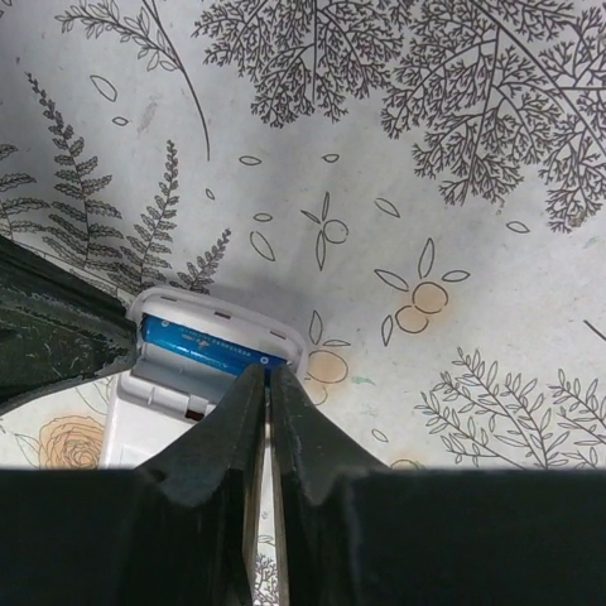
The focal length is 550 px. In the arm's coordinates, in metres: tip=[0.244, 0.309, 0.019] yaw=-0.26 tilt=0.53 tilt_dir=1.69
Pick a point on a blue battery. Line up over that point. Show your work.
Blue battery: at (221, 354)
Where the gripper would land: (278, 349)
Gap right in the image ≈ -0.013 m
Gap up in the image ≈ 0.004 m
Image right, in the arm's axes = (cos(yaw), sin(yaw)) = (cos(-0.26), sin(-0.26)) = (0.966, -0.257)
Image up, in the arm's axes = (-sin(yaw), cos(yaw)) = (0.257, 0.966)
Move = gap right × image right + gap up × image up = -0.013 × (0.966, -0.257) + 0.004 × (0.257, 0.966) = (-0.012, 0.007) m
Target = tip + move = (0.244, 0.309) + (-0.012, 0.007) = (0.232, 0.316) m
Length of the move = √((-0.012)² + 0.007²) = 0.014 m
Lined up to begin with (within 0.02 m)? 0.014 < 0.02, so yes
